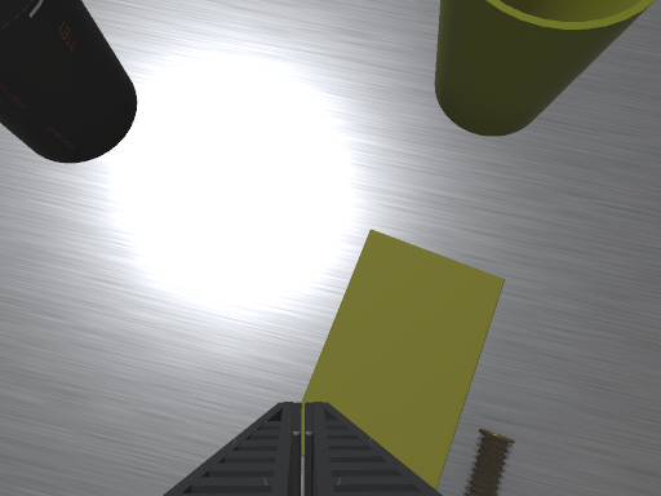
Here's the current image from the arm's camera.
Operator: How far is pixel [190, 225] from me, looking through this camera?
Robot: about 286 mm
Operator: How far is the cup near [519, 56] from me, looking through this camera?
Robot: about 217 mm
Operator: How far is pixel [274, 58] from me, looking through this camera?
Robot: about 311 mm
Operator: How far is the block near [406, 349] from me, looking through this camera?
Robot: about 232 mm
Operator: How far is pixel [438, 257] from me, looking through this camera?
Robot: about 243 mm
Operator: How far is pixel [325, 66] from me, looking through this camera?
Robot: about 310 mm
